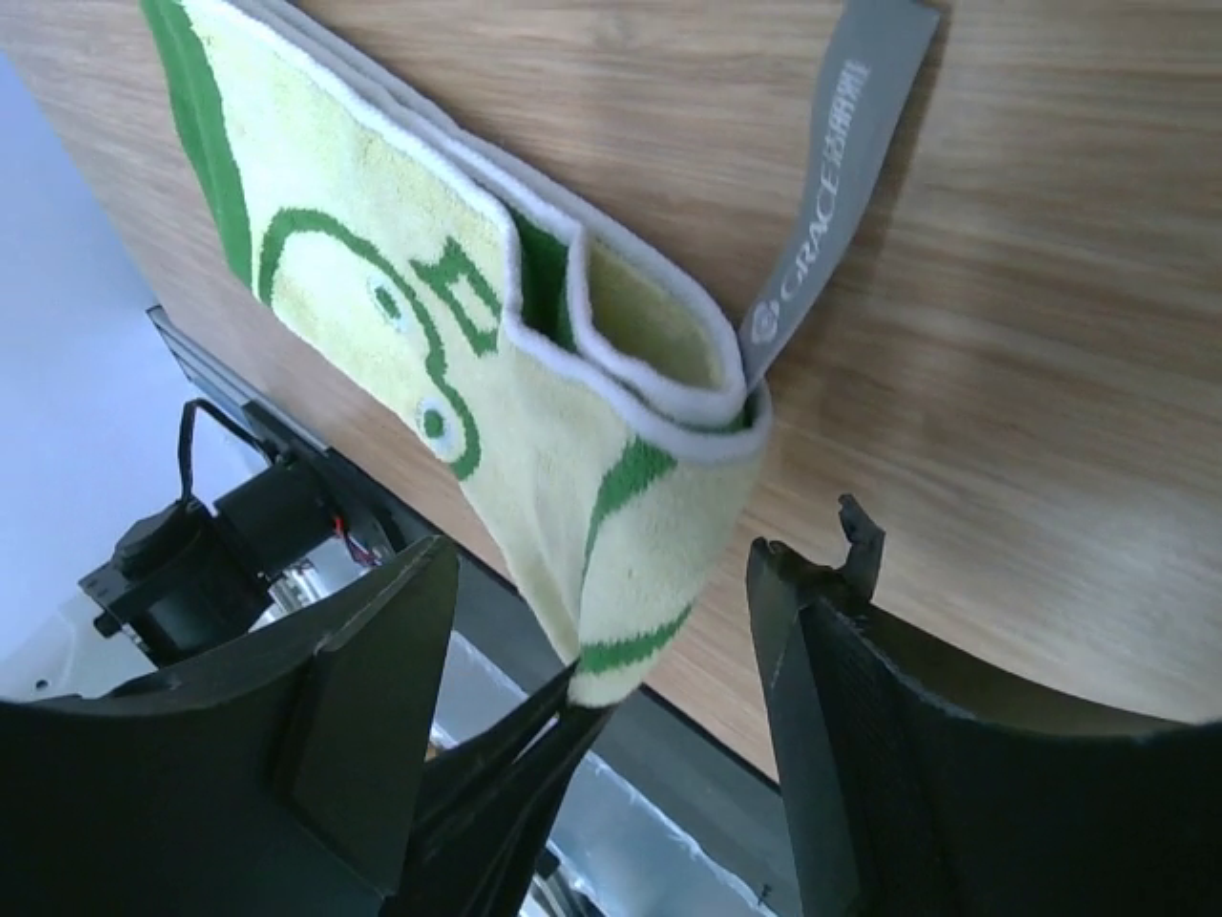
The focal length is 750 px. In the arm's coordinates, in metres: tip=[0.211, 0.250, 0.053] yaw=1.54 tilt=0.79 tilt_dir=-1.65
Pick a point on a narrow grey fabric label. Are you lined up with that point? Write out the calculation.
Narrow grey fabric label: at (881, 39)
Where the gripper would land if lowered straight down: (626, 527)
Offset right in the picture ≈ 0.012 m
Offset up in the picture ≈ 0.087 m
Picture right, in the arm's axes = (cos(yaw), sin(yaw)) = (cos(1.54), sin(1.54)) = (0.031, 1.000)
Picture up, in the arm's axes = (-sin(yaw), cos(yaw)) = (-1.000, 0.031)
Move = offset right × picture right + offset up × picture up = 0.012 × (0.031, 1.000) + 0.087 × (-1.000, 0.031) = (-0.087, 0.015) m
New position = tip + move = (0.211, 0.250) + (-0.087, 0.015) = (0.124, 0.265) m
Length of the move = √((-0.087)² + 0.015²) = 0.088 m
Lined up (within 0.02 m)? 0.088 ≥ 0.02, so no
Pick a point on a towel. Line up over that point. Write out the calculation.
Towel: at (617, 333)
Where the gripper would land if lowered straight down: (626, 527)
Offset right in the picture ≈ -0.021 m
Offset up in the picture ≈ 0.027 m
Picture right, in the arm's axes = (cos(yaw), sin(yaw)) = (cos(1.54), sin(1.54)) = (0.031, 1.000)
Picture up, in the arm's axes = (-sin(yaw), cos(yaw)) = (-1.000, 0.031)
Move = offset right × picture right + offset up × picture up = -0.021 × (0.031, 1.000) + 0.027 × (-1.000, 0.031) = (-0.028, -0.020) m
New position = tip + move = (0.211, 0.250) + (-0.028, -0.020) = (0.183, 0.230) m
Length of the move = √((-0.028)² + (-0.020)²) = 0.034 m
Lined up already (within 0.02 m)? 0.034 ≥ 0.02, so no
